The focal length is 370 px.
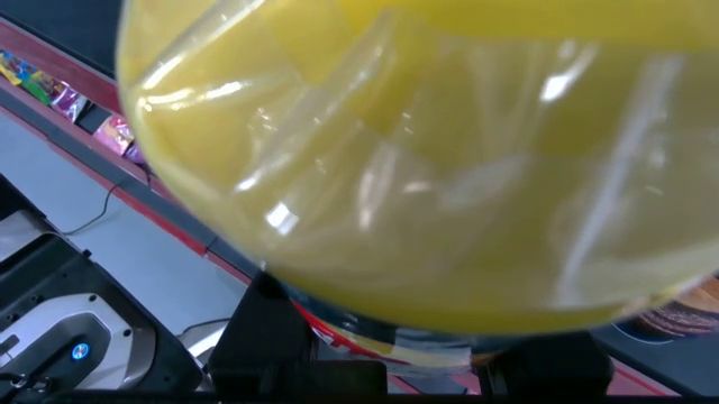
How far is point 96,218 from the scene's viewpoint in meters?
1.322

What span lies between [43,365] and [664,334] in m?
0.555

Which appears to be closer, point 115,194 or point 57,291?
point 57,291

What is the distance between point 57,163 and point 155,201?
1.592ft

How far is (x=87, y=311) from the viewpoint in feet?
1.317

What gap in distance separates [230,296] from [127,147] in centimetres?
55.6

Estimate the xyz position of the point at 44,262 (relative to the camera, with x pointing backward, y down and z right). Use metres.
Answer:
(-0.418, 0.067, -0.354)

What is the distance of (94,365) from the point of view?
0.389m

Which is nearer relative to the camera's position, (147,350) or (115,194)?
(147,350)

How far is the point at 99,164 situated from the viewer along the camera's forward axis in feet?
4.517

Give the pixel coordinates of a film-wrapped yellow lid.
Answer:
(427,146)

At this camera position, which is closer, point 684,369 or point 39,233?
point 684,369

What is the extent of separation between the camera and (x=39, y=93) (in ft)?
3.213

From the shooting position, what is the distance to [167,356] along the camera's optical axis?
400mm

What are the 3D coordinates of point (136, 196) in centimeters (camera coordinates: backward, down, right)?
(-130.7, -2.1, -78.0)

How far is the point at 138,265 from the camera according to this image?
1244 millimetres

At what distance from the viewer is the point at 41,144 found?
1454 mm

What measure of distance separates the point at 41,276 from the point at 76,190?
1.182 metres

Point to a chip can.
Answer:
[376, 334]
